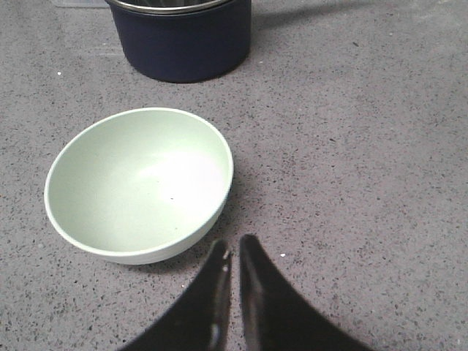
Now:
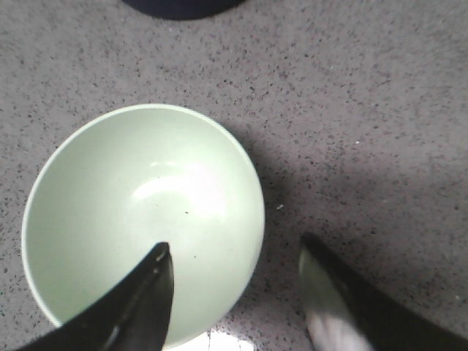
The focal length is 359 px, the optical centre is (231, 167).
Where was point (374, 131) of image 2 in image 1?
[316, 151]
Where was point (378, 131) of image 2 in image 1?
[319, 151]
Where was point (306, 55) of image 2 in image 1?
[268, 106]
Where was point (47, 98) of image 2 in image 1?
[69, 124]
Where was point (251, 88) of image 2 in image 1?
[227, 123]
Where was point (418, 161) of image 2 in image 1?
[349, 170]
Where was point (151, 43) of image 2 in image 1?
[154, 95]
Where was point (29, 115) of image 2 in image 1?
[52, 135]
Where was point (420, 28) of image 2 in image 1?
[346, 94]
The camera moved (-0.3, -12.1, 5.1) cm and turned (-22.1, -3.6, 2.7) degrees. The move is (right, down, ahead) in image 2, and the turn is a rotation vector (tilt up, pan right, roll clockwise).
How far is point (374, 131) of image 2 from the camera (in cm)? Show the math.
Match in image 1: (316, 151)
Lens distortion: small
Corrected for the turn = (316, 151) rotated by (22.1, 3.6, -2.7) degrees = (346, -5)
Parallax in y = -5 - 131 = -136 px
Pixels from centre = -5 - 167 = -172 px
Depth = (focal length * move down - pixels from centre * move ahead) / parallax = (359 * (-12.1) - (-172) * 5.1) / (-136) = (-4343.9 - (-877.2)) / (-136) = -3466.7 / (-136) = 25.5 cm
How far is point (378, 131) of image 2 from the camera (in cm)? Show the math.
Match in image 1: (319, 151)
Lens distortion: small
Corrected for the turn = (319, 151) rotated by (22.1, 3.6, -2.7) degrees = (350, -5)
Parallax in y = -5 - 131 = -136 px
Pixels from centre = -5 - 167 = -172 px
Depth = (focal length * move down - pixels from centre * move ahead) / parallax = (359 * (-12.1) - (-172) * 5.1) / (-136) = (-4343.9 - (-877.2)) / (-136) = -3466.7 / (-136) = 25.5 cm
